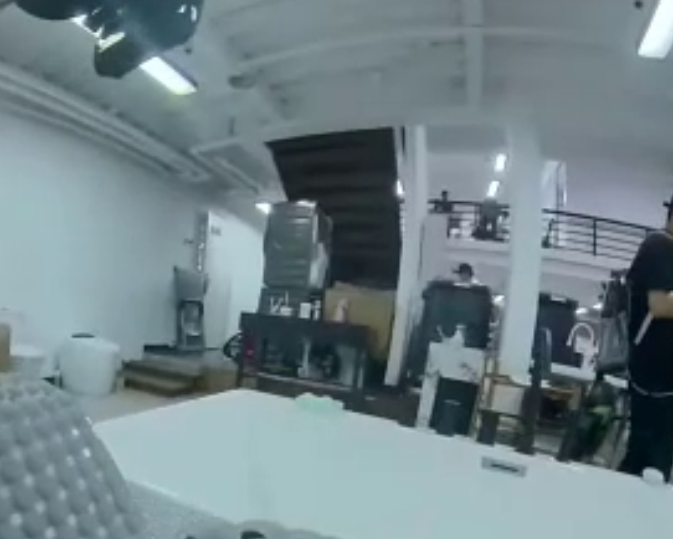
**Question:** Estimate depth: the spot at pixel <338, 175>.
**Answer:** The depth is 4.285m.

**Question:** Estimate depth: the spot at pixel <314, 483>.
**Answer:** The depth is 0.492m.

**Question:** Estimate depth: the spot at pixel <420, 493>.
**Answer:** The depth is 0.543m.

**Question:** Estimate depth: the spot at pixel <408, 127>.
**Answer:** The depth is 4.036m.

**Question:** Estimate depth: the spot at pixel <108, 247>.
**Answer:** The depth is 3.362m.

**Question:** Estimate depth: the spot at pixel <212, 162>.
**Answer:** The depth is 4.176m.

